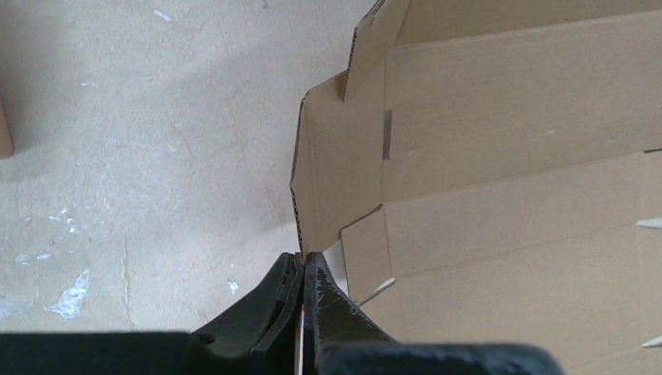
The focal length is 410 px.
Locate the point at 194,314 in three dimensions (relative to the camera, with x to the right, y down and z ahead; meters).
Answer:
(-0.078, 0.073, 0.230)

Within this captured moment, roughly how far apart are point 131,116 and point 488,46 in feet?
0.617

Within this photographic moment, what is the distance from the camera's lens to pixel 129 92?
0.209 metres

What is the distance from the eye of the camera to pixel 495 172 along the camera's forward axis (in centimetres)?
24.3

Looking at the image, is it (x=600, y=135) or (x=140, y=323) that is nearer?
(x=140, y=323)

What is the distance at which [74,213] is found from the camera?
0.212m

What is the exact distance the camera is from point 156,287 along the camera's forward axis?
0.224m

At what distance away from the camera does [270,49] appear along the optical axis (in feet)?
0.719

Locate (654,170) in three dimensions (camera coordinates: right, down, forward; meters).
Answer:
(0.213, -0.011, 0.267)

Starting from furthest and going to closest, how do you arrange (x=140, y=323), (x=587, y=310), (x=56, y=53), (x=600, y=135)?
(x=587, y=310)
(x=600, y=135)
(x=140, y=323)
(x=56, y=53)

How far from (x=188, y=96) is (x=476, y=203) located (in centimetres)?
17.6

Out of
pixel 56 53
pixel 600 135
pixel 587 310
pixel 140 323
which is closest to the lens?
pixel 56 53

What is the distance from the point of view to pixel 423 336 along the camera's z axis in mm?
256

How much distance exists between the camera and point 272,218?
231mm

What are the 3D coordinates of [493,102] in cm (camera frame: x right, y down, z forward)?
(8.8, -4.6, 22.2)

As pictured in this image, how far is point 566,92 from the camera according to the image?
0.230 m

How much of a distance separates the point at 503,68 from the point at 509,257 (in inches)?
4.65

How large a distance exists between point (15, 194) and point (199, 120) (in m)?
0.101

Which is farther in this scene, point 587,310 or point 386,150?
point 587,310

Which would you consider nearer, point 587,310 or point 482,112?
point 482,112

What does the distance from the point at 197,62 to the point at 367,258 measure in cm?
14.3

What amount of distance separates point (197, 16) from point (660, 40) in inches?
10.15

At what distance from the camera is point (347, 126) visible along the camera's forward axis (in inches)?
7.72
